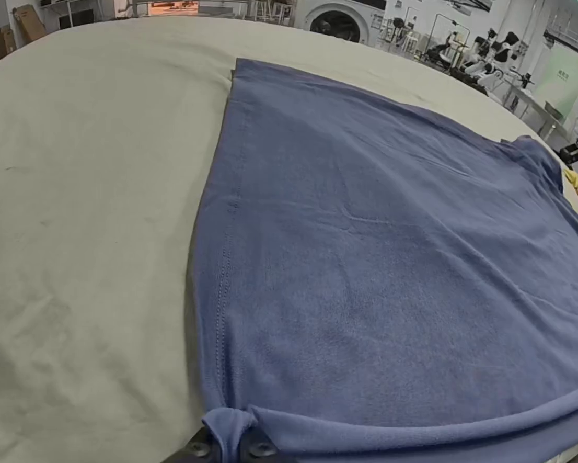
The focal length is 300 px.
Let me know the depth of the spot at column 438, row 109. In centimetres, please.
49.2cm
Is the spot at column 370, row 255 nearer to the camera than the spot at column 367, row 337, or the other way round?
the spot at column 367, row 337
Which sits in front relative to the camera, the spot at column 125, row 136 or the spot at column 255, row 42?
the spot at column 125, row 136
the depth at the spot at column 276, row 196 in centimetres?
22.0cm
What distance separates the spot at column 309, row 374 from the camera in centimetres?
15.4cm
Let me check the distance from the spot at column 255, row 42 to the spot at column 125, row 136. In centimetres, please.
43.7cm
how far is it the spot at column 370, row 255 to the spot at column 367, row 337
In centimetres, please.
6.2cm
Distance from the spot at column 438, row 109 to the spot at column 309, row 374 in centimetres?
53.2cm
